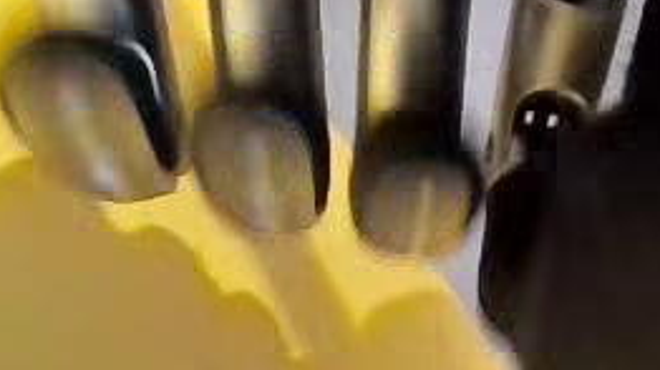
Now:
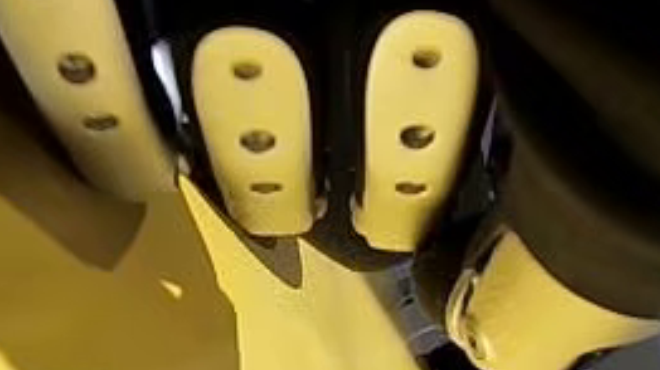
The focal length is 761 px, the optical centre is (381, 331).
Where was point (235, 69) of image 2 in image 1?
moved
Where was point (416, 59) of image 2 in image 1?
moved
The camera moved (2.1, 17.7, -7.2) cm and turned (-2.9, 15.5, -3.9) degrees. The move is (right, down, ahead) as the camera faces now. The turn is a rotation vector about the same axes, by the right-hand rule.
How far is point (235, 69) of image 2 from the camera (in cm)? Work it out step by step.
Match in image 1: it moved, so can't triangulate
Depth: about 7.9 cm
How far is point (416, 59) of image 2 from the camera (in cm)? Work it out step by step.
Match in image 1: it moved, so can't triangulate
Depth: about 7.5 cm
